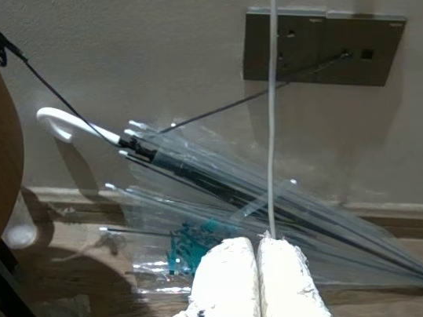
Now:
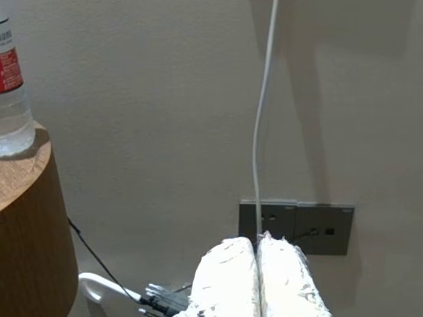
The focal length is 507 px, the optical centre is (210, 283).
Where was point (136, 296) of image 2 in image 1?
[114, 138]
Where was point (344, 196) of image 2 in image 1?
[394, 5]
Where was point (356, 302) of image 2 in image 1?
[387, 143]
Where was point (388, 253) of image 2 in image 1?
out of view
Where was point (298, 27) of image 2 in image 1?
out of view
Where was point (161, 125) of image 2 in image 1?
out of view
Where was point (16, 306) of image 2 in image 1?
out of view
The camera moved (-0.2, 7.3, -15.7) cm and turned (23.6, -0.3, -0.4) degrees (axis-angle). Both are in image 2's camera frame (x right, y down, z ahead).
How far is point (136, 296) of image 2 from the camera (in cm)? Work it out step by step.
Same point in image 1: (114, 138)
Lens distortion: small
With the camera's turn undone = (114, 138) rotated by (-23.6, 0.3, 0.4) degrees = (120, 350)
Disparity in y = 350 − 296 = 54 px
Pixels from centre = 350 − 283 = 67 px
Depth = (focal length × move down − pixels from centre × move ahead) ÷ disparity = (507 × 7.3 − 67 × (-15.7)) ÷ 54 = (3701.1 − (-1051.9)) ÷ 54 = 4753 ÷ 54 = 88.0 cm
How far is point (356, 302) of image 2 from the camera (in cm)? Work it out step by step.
Same point in image 1: (387, 143)
Lens distortion: small
With the camera's turn undone = (387, 143) rotated by (-23.6, 0.3, 0.4) degrees = (386, 357)
Disparity in y = 357 − 302 = 55 px
Pixels from centre = 357 − 283 = 74 px
Depth = (focal length × move down − pixels from centre × move ahead) ÷ disparity = (507 × 7.3 − 74 × (-15.7)) ÷ 55 = (3701.1 − (-1161.8)) ÷ 55 = 4862.9 ÷ 55 = 88.4 cm
